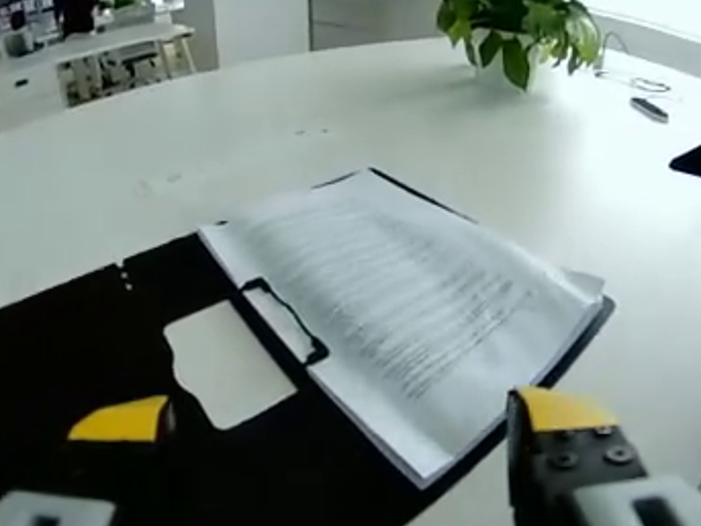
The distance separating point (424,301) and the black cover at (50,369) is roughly 28.9 cm.
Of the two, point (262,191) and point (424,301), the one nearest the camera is point (424,301).
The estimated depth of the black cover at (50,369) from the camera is 26.1 cm.
